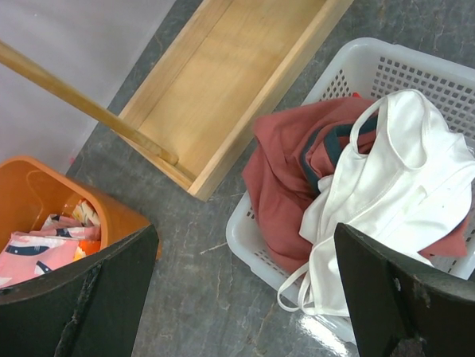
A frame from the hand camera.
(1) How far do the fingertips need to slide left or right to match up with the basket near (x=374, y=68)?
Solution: right: 18.1 cm
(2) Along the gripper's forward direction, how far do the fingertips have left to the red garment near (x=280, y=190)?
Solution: 18.1 cm
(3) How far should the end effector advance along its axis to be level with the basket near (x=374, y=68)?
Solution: 33.7 cm
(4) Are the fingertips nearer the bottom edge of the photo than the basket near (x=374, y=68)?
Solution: yes
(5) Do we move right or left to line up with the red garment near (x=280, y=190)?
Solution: right
